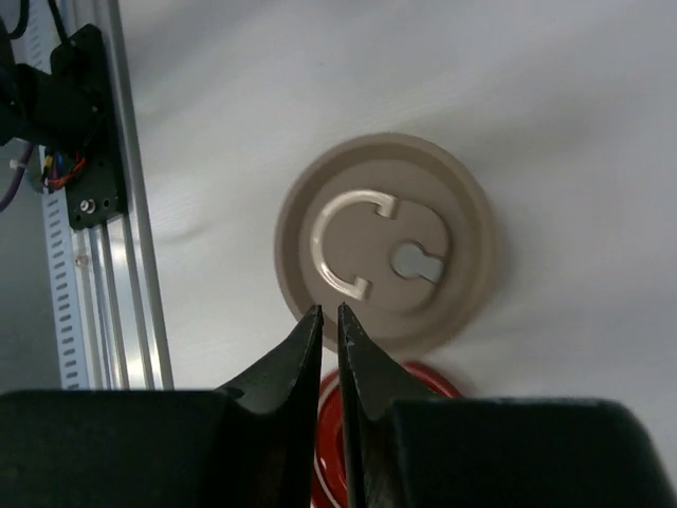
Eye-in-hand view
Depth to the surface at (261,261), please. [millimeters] 310 mm
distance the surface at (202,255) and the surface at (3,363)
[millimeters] 293 mm
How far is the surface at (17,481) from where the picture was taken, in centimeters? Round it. 3 cm
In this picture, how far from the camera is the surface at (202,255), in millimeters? 335 mm
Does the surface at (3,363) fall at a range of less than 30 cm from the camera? No
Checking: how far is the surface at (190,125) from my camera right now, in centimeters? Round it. 35 cm
